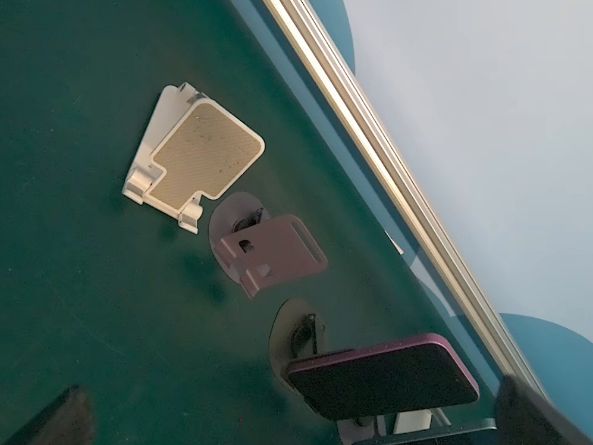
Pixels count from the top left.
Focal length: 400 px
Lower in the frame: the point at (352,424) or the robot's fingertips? the point at (352,424)
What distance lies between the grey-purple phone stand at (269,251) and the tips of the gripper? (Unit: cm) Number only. 23.9
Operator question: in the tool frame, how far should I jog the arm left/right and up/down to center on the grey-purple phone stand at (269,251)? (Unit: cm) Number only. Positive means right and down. [-1.4, 11.8]
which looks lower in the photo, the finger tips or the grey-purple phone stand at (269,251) the finger tips
